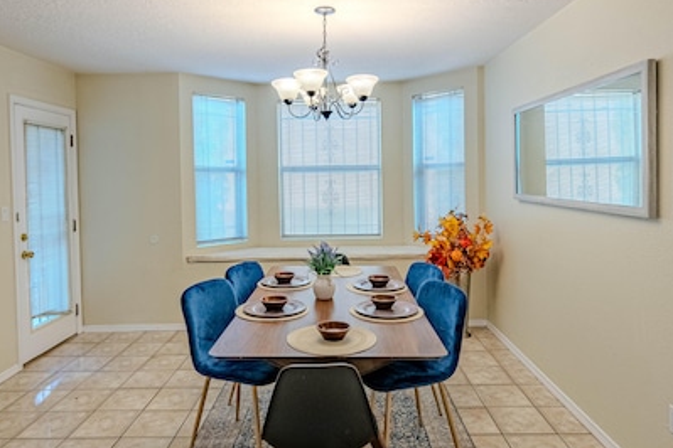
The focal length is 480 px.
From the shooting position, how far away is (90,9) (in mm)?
2710

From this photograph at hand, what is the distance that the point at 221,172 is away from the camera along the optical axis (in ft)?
16.2

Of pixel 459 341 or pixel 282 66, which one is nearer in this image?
pixel 459 341

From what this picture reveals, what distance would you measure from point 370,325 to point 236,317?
27.3 inches

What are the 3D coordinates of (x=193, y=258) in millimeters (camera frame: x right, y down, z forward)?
(-1359, 314, 4614)

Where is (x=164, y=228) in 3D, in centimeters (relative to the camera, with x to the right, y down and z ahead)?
(-162, 3, 457)

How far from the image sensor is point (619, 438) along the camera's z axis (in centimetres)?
252

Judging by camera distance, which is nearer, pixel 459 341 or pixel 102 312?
pixel 459 341

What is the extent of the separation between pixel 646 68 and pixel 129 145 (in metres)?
4.10

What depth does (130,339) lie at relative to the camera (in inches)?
177

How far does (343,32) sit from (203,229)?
8.20 feet

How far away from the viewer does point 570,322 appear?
299 centimetres

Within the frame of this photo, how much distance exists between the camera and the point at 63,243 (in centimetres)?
439

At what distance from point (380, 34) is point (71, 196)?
10.4ft

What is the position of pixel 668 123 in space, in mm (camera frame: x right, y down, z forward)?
(1414, -432, 2044)

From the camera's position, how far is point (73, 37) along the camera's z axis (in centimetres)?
327

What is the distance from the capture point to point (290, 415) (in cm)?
179

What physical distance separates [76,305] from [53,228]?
83 centimetres

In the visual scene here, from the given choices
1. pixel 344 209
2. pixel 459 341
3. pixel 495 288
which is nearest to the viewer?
pixel 459 341

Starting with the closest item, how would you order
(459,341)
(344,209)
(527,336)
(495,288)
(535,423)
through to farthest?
(459,341) → (535,423) → (527,336) → (495,288) → (344,209)

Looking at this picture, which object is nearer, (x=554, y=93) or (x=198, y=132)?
(x=554, y=93)

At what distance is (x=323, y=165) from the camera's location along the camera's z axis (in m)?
5.18

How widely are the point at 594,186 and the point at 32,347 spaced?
4.25m
